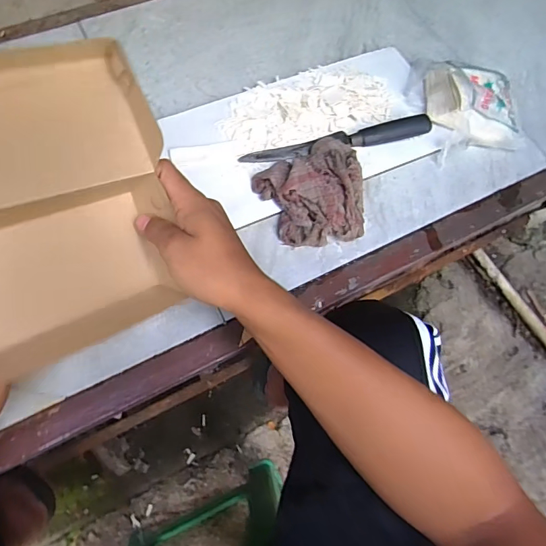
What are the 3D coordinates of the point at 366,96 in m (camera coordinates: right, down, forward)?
(0.125, -0.242, 0.579)

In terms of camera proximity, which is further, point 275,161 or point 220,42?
point 220,42

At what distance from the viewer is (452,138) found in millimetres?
568

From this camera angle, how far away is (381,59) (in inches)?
24.00

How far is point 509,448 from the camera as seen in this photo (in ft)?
3.852

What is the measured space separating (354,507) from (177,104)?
0.492 metres

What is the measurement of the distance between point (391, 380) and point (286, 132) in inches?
13.09

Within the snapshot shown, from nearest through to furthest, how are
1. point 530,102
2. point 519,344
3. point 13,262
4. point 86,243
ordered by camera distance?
point 13,262 < point 86,243 < point 530,102 < point 519,344

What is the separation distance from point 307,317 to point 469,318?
97.8cm

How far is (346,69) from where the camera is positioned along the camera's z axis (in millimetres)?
595

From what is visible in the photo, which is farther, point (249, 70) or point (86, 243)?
point (249, 70)

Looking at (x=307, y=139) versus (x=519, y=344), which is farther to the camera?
(x=519, y=344)

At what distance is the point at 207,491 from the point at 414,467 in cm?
75.7

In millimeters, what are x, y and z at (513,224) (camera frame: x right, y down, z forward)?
(582, -128, 1137)

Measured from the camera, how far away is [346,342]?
0.363 m

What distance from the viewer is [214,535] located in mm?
964

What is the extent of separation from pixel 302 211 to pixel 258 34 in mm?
307

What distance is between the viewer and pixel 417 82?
0.607 meters

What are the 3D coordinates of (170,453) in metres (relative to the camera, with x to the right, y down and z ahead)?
(-0.233, 0.395, 0.972)

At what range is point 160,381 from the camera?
1.476 feet

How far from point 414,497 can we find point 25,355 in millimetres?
321

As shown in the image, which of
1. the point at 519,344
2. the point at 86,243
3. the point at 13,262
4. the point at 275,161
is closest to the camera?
the point at 13,262

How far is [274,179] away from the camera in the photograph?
49.7 cm
